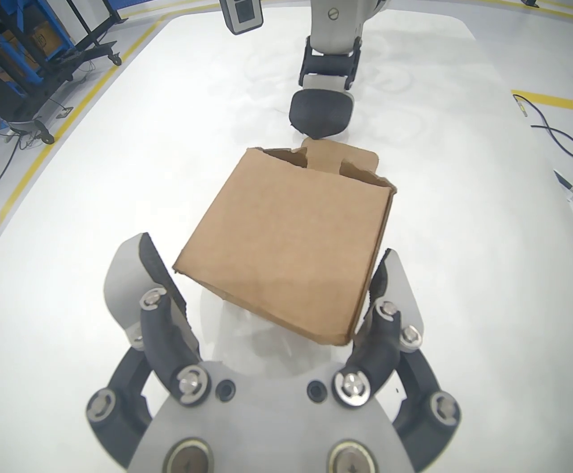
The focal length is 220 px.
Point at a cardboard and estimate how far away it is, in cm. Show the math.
Pixel: (287, 242)
Edges: (220, 190), (374, 261)
Apparent size = √((374 - 220)² + (261 - 190)²) = 170 px
Physical size ≈ 7.9 cm
Distance from the camera = focal length × physical size / apparent size = 220 × 7.9 / 170 = 10.2 cm
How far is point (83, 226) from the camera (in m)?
0.211
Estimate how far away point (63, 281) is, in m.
0.186
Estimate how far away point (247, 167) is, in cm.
11.6
